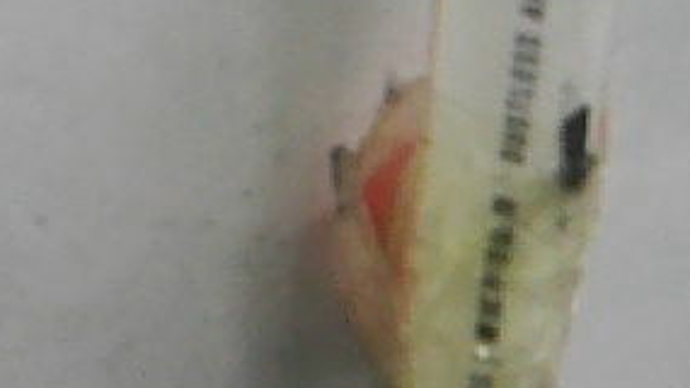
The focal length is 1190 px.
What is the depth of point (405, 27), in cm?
11.4
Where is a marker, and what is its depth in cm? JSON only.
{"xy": [468, 195], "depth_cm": 9.9}
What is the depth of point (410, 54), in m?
0.116
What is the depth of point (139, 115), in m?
0.104
